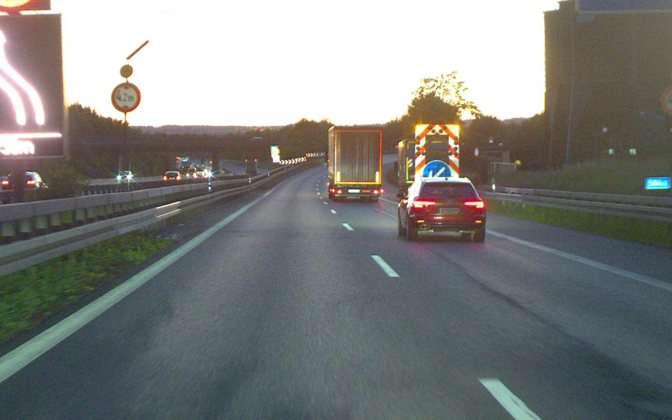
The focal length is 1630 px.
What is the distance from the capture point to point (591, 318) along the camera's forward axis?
17.6m

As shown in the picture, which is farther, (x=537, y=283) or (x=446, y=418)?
(x=537, y=283)

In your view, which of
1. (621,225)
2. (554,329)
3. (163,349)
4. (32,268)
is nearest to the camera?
(163,349)

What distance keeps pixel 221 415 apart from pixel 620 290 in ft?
40.2

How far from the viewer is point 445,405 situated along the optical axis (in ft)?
35.6

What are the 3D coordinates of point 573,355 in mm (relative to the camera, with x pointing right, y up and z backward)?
(2037, -1232, -14016)

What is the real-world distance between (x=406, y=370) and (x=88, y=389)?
260cm

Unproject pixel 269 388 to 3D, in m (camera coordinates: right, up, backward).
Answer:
(-0.48, -1.27, -11.73)

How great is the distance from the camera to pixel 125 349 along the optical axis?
14.3 metres

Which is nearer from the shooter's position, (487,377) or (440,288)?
(487,377)

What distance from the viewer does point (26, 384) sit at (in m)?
11.9

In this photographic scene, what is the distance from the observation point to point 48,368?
1283 centimetres

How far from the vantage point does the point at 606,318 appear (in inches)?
690

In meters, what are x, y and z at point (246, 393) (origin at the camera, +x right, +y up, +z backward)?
(-0.63, -1.28, -11.52)

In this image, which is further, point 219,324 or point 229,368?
point 219,324

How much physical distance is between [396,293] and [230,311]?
3.33m

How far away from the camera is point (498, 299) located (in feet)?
65.6

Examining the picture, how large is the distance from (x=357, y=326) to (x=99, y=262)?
32.5 ft

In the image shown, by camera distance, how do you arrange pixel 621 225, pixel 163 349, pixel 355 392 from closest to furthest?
pixel 355 392 → pixel 163 349 → pixel 621 225

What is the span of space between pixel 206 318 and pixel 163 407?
21.7 feet

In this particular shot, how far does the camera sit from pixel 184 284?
22.5 metres

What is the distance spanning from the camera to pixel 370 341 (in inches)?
596

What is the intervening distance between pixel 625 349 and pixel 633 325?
2421 mm
